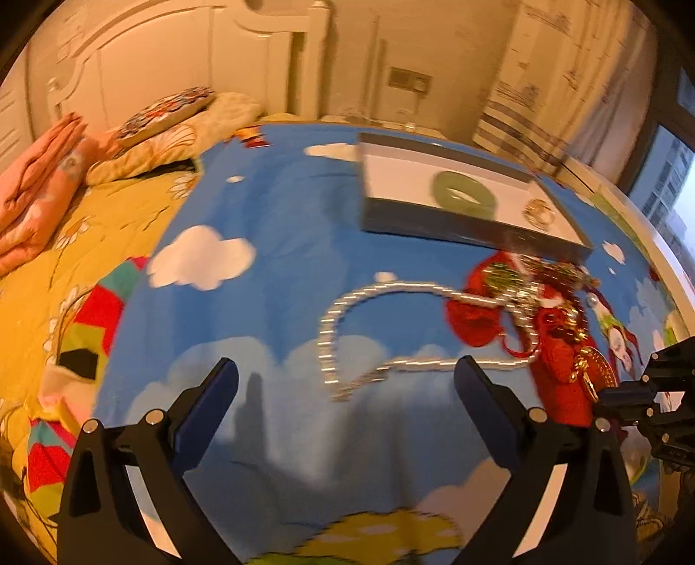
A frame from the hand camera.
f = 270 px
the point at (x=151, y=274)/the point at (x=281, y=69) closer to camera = The point at (x=151, y=274)
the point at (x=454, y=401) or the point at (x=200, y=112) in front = The point at (x=454, y=401)
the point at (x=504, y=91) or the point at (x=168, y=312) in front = The point at (x=168, y=312)
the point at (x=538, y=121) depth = 594 millimeters
